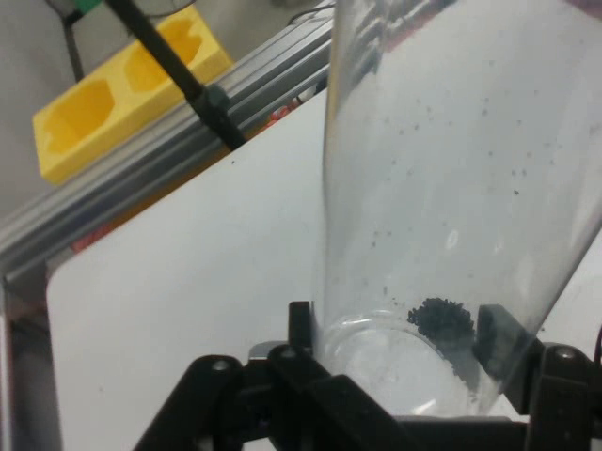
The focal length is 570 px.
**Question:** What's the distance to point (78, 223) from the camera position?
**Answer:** The camera is 76.0 cm from point (78, 223).

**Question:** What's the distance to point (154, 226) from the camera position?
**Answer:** The camera is 60.6 cm from point (154, 226).

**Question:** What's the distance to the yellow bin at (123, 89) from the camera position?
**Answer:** The camera is 79.3 cm from the yellow bin at (123, 89).

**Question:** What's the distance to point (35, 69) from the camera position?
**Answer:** The camera is 165.1 cm from point (35, 69).

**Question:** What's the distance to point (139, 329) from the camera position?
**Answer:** The camera is 54.2 cm from point (139, 329).

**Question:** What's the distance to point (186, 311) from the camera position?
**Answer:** The camera is 52.9 cm from point (186, 311).

